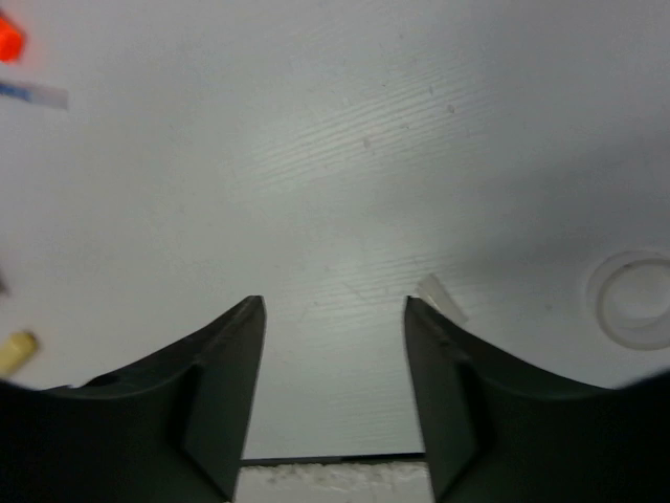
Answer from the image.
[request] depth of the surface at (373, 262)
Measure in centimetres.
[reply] Close to 26.9 cm.
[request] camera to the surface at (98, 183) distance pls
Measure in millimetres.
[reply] Around 322 mm.
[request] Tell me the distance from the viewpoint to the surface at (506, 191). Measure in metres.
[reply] Looks like 0.236 m.
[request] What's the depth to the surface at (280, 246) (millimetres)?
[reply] It's roughly 286 mm from the lens.
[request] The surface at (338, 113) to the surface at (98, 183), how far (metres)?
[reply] approx 0.202 m
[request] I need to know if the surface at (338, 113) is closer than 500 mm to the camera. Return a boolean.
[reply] True
